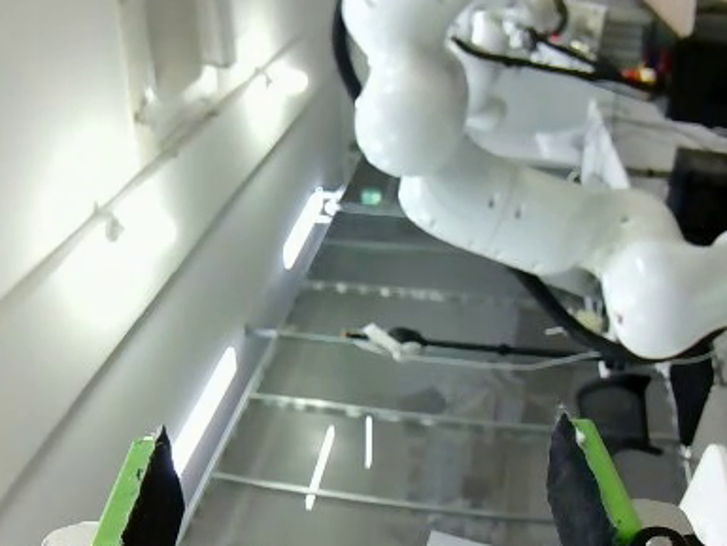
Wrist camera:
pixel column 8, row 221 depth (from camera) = 1.80 m.
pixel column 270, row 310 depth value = 4.14 m.
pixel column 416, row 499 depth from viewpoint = 3.55 m.
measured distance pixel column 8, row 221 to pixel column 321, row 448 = 2.43 m.
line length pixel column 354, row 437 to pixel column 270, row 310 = 0.91 m.
